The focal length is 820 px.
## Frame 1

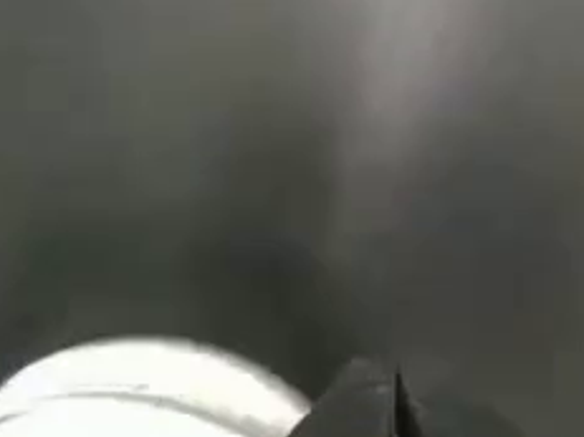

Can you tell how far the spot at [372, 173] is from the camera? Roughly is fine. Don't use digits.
fifteen centimetres
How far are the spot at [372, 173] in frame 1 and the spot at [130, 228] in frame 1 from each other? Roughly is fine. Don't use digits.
four centimetres
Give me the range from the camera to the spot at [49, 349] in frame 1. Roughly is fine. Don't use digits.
fifteen centimetres
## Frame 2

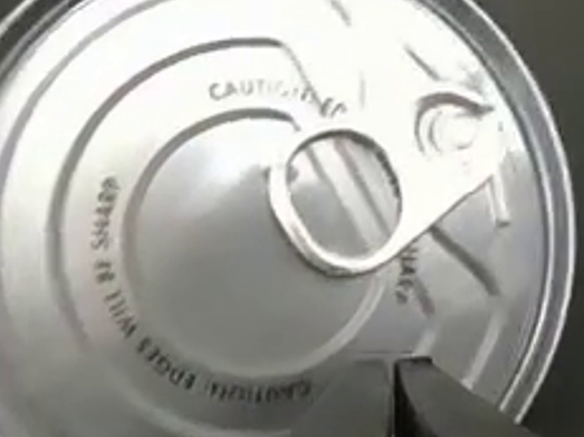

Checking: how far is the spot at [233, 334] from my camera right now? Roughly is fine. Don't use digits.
thirteen centimetres
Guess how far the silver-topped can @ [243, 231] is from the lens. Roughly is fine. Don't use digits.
thirteen centimetres
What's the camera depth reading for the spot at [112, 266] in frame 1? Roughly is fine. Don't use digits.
fifteen centimetres
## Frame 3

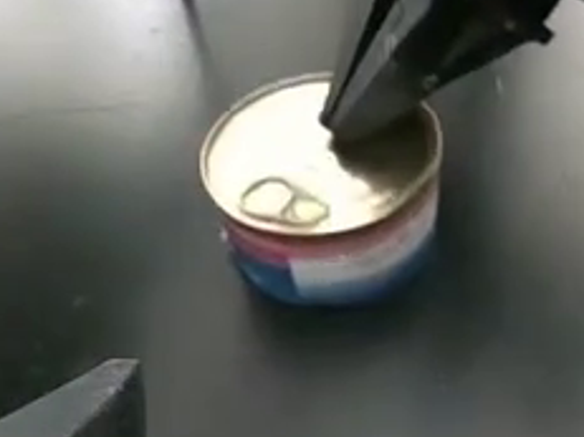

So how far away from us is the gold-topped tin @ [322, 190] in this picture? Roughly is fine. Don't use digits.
twenty-eight centimetres
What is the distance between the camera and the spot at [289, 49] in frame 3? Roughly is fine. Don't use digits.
forty-two centimetres
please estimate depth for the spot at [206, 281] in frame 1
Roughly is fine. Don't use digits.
fifteen centimetres
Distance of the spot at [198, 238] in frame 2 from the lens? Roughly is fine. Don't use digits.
thirteen centimetres
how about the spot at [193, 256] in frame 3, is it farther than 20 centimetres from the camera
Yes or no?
yes
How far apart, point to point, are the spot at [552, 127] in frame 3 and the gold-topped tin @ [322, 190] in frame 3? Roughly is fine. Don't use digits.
twelve centimetres
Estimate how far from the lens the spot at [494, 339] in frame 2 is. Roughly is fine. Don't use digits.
thirteen centimetres
